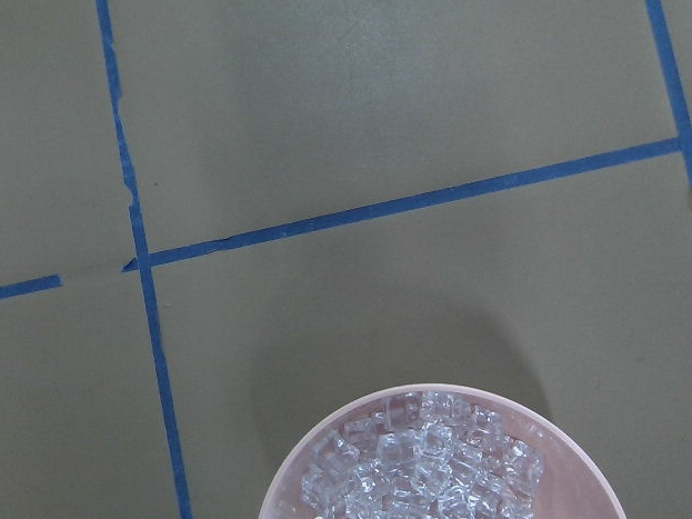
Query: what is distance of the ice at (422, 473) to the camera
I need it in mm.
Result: 317 mm
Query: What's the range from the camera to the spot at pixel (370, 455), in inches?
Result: 12.7 in
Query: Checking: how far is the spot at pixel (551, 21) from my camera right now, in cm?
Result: 36.9 cm
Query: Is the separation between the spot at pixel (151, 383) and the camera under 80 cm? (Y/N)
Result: Y
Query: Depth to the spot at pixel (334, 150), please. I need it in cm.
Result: 38.5 cm
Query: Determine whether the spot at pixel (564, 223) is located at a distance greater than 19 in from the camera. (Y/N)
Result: N
